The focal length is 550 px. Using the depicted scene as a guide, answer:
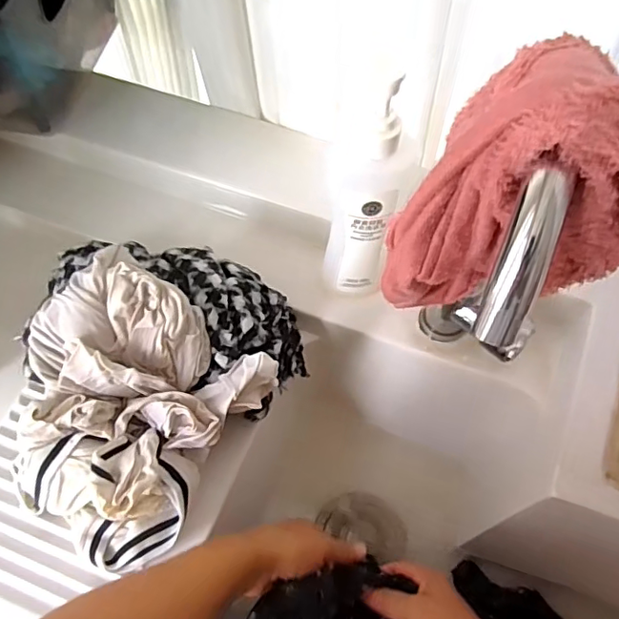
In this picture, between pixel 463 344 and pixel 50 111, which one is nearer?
pixel 463 344

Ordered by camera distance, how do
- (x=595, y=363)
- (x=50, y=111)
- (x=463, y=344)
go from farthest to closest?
(x=50, y=111) > (x=463, y=344) > (x=595, y=363)

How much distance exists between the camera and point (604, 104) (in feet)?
0.780

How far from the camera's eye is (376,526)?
60.7 cm

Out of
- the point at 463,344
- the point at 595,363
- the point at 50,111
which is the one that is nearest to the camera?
the point at 595,363

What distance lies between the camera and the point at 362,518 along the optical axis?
2.001ft

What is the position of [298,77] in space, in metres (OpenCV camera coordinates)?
(-0.012, -0.213, 0.565)

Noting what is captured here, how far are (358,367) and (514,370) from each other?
150mm

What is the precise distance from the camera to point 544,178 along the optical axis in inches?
10.01

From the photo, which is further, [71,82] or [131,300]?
[71,82]

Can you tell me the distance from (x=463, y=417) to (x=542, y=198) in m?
0.334

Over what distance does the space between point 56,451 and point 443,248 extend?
12.85 inches

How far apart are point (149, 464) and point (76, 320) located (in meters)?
0.125

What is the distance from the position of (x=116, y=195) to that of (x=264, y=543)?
42.6cm

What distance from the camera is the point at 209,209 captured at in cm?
61.5

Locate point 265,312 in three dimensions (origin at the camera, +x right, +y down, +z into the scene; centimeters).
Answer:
(-4.1, 0.7, 50.5)

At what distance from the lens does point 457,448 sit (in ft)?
1.841

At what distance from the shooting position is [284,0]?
1.635 ft

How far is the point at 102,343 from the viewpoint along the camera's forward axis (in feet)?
1.408

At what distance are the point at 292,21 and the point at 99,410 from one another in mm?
365

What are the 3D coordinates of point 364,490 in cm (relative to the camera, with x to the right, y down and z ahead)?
(6.4, 21.6, 62.4)

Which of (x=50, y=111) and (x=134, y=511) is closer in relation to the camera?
(x=134, y=511)

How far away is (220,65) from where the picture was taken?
1.883 feet
